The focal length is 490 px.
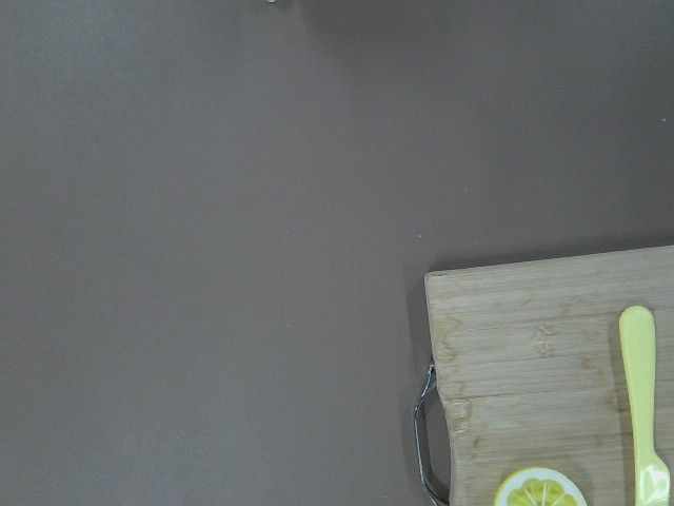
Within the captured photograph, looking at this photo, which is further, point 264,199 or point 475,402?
point 264,199

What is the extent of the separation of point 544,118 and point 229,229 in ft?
0.76

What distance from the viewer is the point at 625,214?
33.0 centimetres

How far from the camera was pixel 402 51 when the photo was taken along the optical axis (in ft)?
1.11

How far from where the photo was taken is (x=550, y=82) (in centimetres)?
33.2

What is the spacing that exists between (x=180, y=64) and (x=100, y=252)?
146mm

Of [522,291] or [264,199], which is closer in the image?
[522,291]

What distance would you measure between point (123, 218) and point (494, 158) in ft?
0.87

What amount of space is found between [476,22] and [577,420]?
0.27 meters

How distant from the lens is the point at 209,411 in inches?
13.82

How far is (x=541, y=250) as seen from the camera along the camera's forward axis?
334mm

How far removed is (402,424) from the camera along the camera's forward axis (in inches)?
13.45

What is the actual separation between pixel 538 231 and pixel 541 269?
0.03 m

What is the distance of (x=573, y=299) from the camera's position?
1.041 feet

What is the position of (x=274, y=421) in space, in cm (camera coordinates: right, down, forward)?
(-4.5, 11.7, 34.8)

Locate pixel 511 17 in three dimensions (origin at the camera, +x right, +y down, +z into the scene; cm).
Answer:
(11.8, -16.3, 33.3)

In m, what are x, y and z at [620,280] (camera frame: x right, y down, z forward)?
(0.183, 0.016, 0.316)

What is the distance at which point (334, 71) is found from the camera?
342mm

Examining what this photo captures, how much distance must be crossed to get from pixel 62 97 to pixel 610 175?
0.39 metres

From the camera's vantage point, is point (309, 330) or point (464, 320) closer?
point (464, 320)

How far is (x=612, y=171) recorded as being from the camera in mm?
331
